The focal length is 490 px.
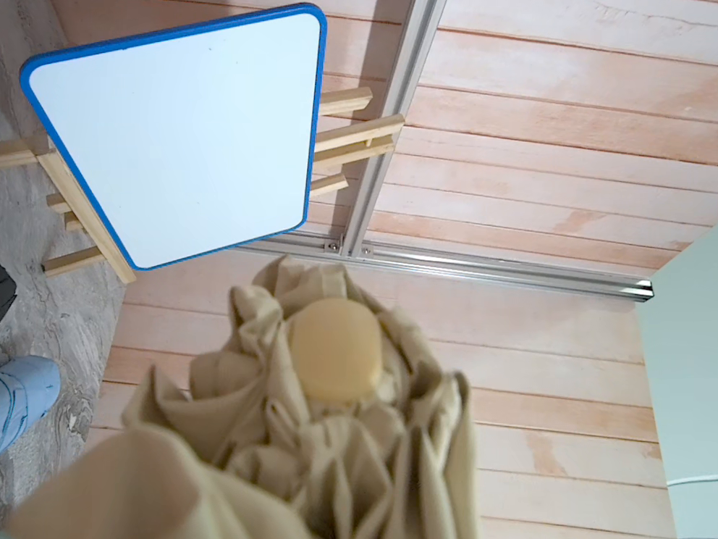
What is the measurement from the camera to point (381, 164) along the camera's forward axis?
64.1 centimetres

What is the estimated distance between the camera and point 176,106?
0.344 metres

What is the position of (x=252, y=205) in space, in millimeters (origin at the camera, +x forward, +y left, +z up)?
(497, 113, 62)

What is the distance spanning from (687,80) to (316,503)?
2.229ft

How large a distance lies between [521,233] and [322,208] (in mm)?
343

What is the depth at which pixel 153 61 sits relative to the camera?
30.5cm

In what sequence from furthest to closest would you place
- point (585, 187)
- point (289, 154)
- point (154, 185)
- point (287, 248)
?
point (287, 248) > point (585, 187) > point (289, 154) > point (154, 185)

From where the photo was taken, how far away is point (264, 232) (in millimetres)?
554

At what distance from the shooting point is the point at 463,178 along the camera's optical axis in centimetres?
73.3

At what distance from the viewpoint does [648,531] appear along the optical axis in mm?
809

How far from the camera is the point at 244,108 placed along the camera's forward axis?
0.375m

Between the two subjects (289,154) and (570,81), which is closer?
(289,154)

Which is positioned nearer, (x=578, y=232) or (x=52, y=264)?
(x=52, y=264)

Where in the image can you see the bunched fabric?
(305, 463)

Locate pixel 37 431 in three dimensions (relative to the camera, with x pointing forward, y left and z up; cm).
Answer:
(49.6, 35.0, -16.4)

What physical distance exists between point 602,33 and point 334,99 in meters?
0.314

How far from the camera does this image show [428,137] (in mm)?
659

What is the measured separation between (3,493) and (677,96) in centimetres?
83.5
